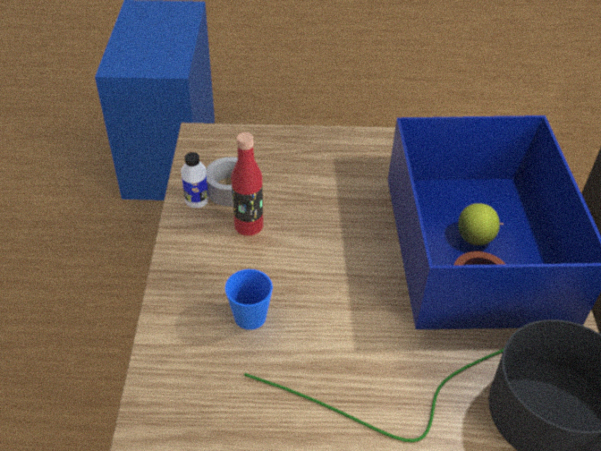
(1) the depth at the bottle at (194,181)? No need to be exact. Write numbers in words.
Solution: one hundred forty-five centimetres
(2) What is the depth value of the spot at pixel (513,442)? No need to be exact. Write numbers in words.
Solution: one hundred thirteen centimetres
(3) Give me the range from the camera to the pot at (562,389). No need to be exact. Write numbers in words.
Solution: one hundred twenty-one centimetres
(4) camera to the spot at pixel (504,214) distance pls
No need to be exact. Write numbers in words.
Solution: one hundred fifty centimetres
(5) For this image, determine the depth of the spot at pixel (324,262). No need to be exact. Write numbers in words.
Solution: one hundred forty centimetres
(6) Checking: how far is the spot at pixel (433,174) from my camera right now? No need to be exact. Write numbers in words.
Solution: one hundred fifty-six centimetres
